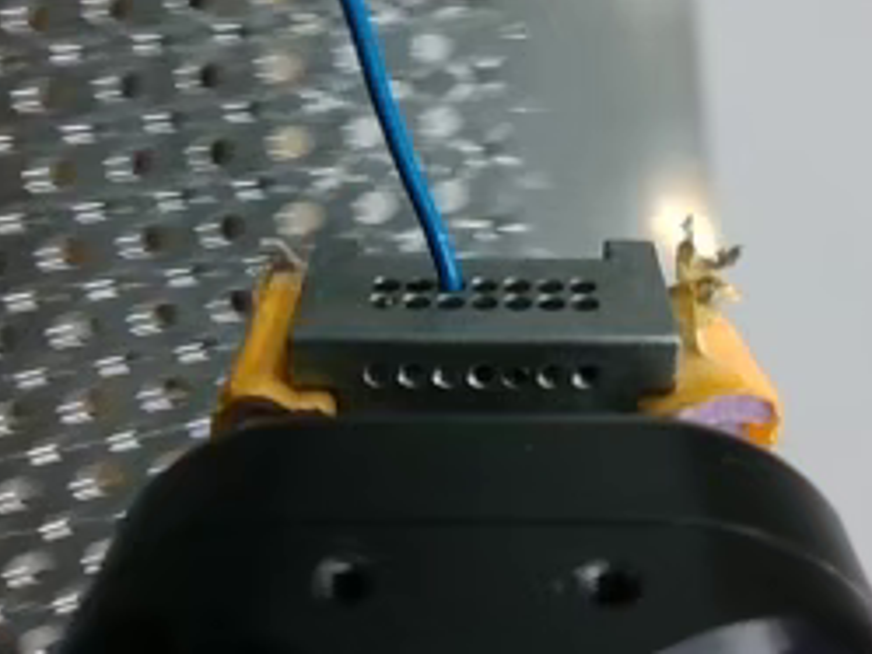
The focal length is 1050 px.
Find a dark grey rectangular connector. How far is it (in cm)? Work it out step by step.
Position in the image: (551, 340)
Edge pixels: (295, 327), (674, 327)
Span in the image = 674 - 295 = 379 px
Physical span ≈ 4.2 cm
Depth = focal length × physical span / span in the image = 1050 × 4.2 / 379 = 11.6 cm
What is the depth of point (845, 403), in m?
0.302
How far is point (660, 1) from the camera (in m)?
0.285
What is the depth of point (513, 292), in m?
0.123
